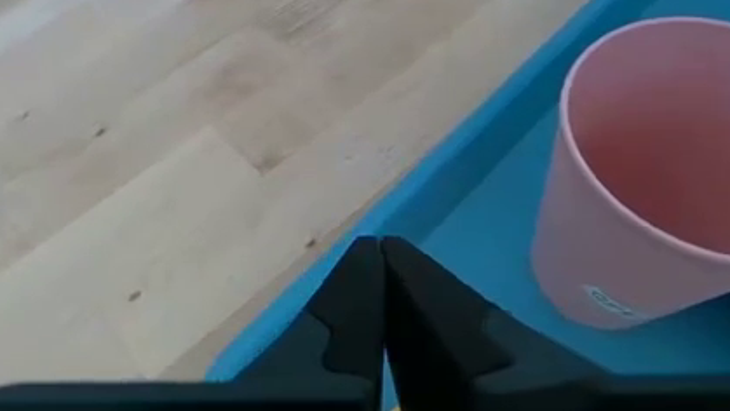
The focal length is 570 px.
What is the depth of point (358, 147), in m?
0.301
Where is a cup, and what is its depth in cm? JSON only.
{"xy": [709, 195], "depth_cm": 20.2}
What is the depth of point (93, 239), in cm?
28.6
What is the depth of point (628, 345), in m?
0.233
